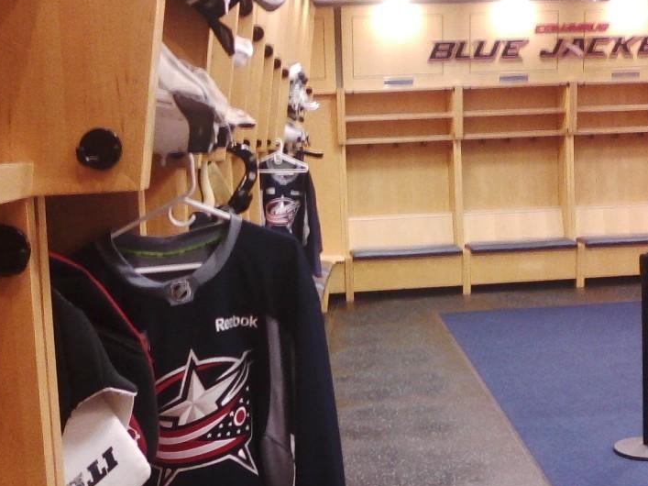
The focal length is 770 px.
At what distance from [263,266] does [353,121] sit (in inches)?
244

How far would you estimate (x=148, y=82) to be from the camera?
81 centimetres

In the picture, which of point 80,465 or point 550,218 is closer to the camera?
point 80,465

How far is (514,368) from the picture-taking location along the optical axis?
4.99 meters

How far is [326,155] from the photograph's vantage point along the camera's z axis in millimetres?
7443

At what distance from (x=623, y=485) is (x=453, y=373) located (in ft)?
5.83

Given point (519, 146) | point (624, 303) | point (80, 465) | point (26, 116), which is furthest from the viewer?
point (519, 146)

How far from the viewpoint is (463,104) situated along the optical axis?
763 cm

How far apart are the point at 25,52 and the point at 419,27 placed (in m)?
7.00

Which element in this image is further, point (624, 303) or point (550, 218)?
point (550, 218)

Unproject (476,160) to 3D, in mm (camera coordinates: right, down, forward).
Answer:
(1568, -854, 7788)

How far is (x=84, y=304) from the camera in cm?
110

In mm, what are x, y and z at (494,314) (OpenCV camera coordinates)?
(1455, 613, 6495)

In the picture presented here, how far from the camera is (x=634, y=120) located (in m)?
7.82

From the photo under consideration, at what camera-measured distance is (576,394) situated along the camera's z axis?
14.5 feet

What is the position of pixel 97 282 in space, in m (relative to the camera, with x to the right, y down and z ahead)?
(-0.31, 0.05, 1.09)

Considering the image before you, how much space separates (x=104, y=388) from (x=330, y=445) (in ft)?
1.80

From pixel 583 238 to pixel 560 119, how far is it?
125cm

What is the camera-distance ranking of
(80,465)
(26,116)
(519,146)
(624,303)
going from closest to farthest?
(26,116)
(80,465)
(624,303)
(519,146)

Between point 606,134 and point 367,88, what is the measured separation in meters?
2.58

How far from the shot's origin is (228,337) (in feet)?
4.48

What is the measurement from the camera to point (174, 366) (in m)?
1.32

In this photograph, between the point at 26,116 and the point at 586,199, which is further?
the point at 586,199
